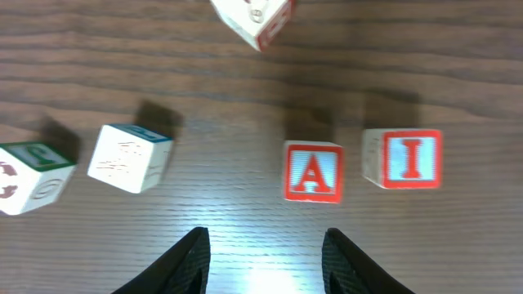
Prompt: From fingertips to the block at (312, 172), what's the distance, in centimeters?
Response: Around 5.2 centimetres

